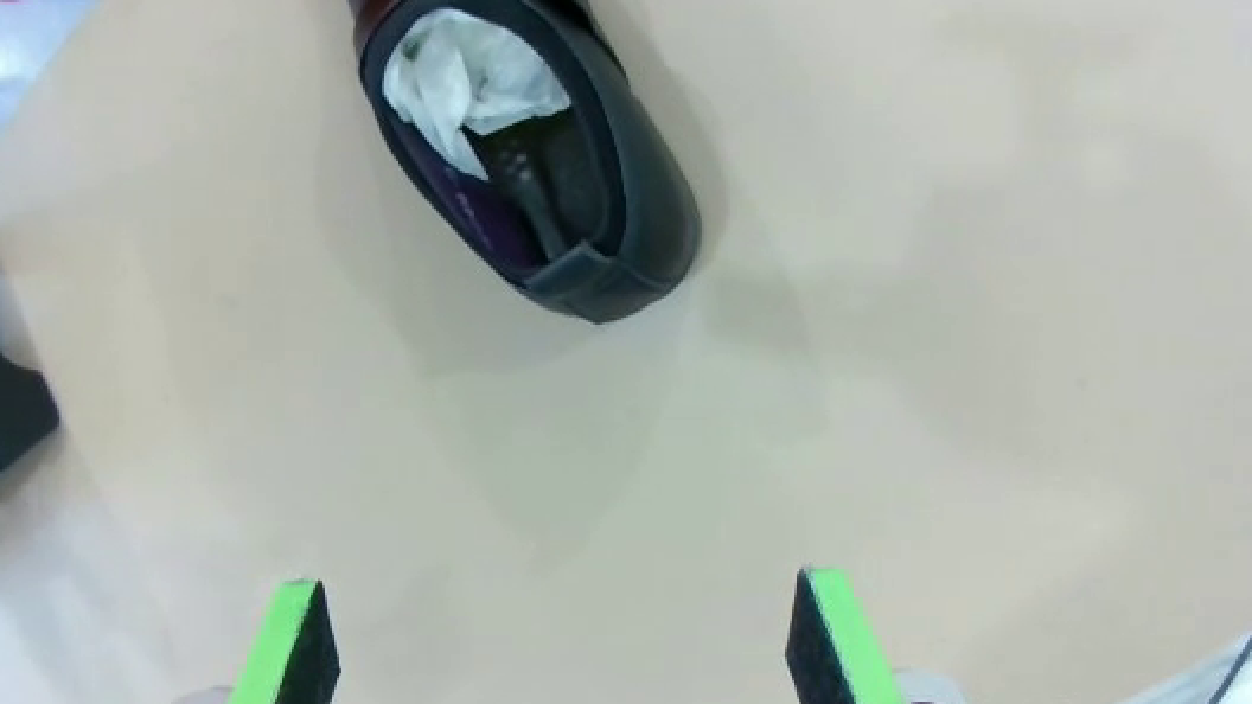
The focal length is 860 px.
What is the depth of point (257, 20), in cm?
40.6
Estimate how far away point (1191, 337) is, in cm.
27.9
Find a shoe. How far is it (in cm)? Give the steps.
Pixel: (506, 119)
Opposite edges: (377, 112), (589, 6)
Apparent size = sqrt((589 - 377)^2 + (112 - 6)^2) = 237 px
Real size ≈ 8.6 cm
Depth = focal length * real size / apparent size = 860 * 8.6 / 237 = 31.2 cm
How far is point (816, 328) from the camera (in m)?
0.336
